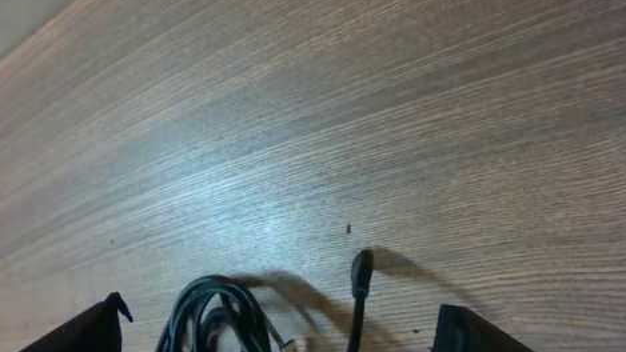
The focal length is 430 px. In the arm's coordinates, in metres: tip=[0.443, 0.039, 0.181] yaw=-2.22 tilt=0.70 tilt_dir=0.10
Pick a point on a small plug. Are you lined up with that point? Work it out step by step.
Small plug: pixel (363, 262)
Going straight down, the gripper lands at: (441, 244)
Gap right in the picture ≈ -0.048 m
Gap up in the picture ≈ -0.014 m
Picture right, in the arm's axes = (cos(yaw), sin(yaw)) = (cos(-2.22), sin(-2.22)) = (-0.605, -0.797)
Picture up, in the arm's axes = (-sin(yaw), cos(yaw)) = (0.797, -0.605)
Move = gap right · picture right + gap up · picture up = -0.048 · (-0.605, -0.797) + (-0.014) · (0.797, -0.605) = (0.018, 0.047) m
Target = tip + move = (0.443, 0.039) + (0.018, 0.047) = (0.461, 0.086) m
Distance to move = √(0.018² + 0.047²) = 0.050 m
Lined up (within 0.02 m)? 0.050 ≥ 0.02, so no
